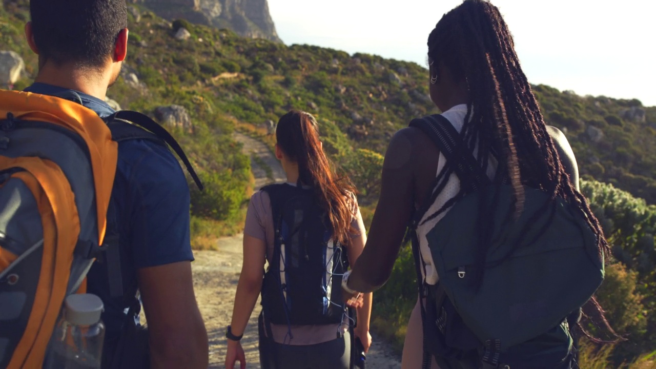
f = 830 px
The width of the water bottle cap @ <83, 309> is 0.06 m.
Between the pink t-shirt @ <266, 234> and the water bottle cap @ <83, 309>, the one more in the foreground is the water bottle cap.
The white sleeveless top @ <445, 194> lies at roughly 1.82 m from the camera.
